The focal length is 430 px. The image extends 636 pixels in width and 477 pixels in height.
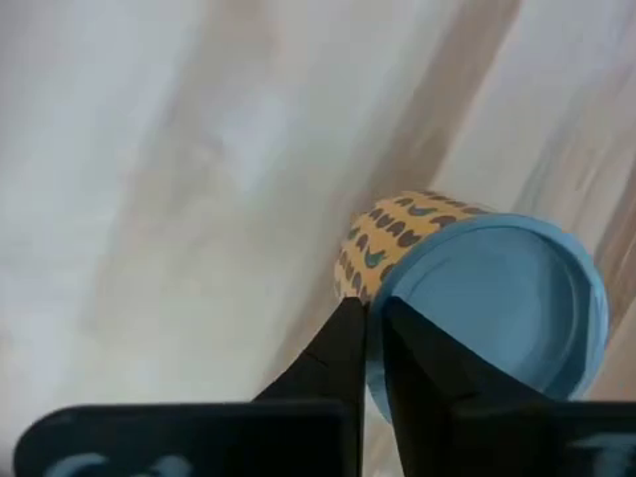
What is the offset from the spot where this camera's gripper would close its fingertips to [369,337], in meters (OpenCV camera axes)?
(-0.002, 0.002, -0.012)

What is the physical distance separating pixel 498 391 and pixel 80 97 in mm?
220

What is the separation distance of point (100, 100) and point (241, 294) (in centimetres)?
11.5

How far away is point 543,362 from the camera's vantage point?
0.120 metres

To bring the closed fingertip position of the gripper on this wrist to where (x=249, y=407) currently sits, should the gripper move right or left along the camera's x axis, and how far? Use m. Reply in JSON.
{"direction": "left", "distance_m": 0.020}

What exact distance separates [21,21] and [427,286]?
21.7 cm

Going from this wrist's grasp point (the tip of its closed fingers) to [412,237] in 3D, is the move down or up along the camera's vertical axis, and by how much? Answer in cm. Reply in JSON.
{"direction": "up", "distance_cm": 2.0}

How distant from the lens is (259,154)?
21.3 cm

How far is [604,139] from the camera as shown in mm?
219

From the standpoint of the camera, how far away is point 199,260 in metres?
0.219

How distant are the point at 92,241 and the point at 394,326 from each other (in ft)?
0.594

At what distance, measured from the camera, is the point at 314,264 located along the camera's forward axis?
22.2 cm

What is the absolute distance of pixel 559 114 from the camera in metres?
0.216

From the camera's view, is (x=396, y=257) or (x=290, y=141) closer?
(x=396, y=257)

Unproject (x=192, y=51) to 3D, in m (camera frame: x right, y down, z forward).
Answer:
(-0.059, -0.089, 0.205)

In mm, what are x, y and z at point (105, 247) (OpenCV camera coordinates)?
(-105, 4, 216)

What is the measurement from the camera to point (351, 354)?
7.4cm

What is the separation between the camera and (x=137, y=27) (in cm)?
20.3

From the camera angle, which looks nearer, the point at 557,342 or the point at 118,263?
the point at 557,342

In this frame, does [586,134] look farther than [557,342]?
Yes

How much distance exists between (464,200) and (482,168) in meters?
0.019

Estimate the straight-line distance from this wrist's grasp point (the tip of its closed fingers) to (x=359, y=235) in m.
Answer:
0.043

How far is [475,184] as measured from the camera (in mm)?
219

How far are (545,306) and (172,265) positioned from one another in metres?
0.170

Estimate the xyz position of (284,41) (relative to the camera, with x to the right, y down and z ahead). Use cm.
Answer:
(-1.6, -9.4, 20.6)
